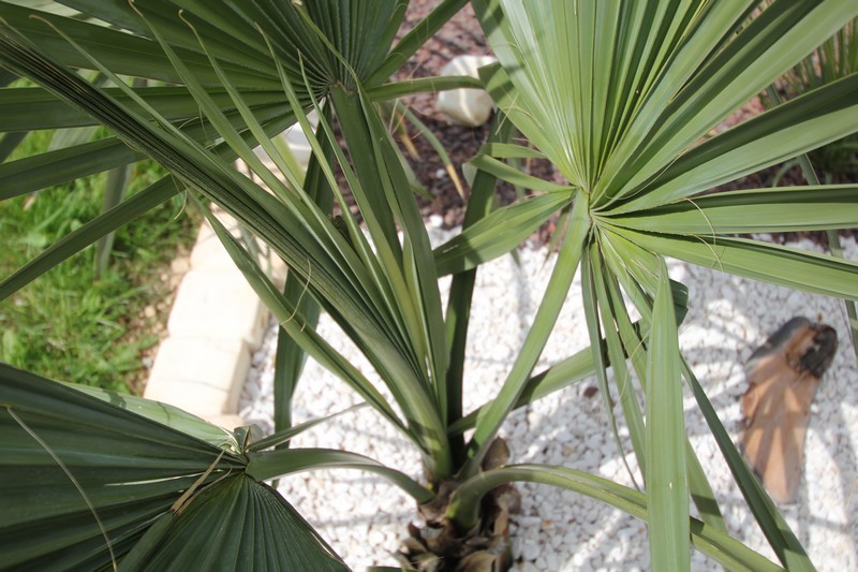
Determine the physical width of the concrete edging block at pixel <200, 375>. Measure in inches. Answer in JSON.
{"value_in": 4.5}

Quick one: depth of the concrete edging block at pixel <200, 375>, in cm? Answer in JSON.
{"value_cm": 134.1}

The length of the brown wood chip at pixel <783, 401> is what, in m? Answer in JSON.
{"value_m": 0.218}

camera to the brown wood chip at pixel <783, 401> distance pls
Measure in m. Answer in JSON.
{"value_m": 1.364}

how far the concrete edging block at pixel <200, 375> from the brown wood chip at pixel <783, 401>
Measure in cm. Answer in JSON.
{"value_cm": 69.4}

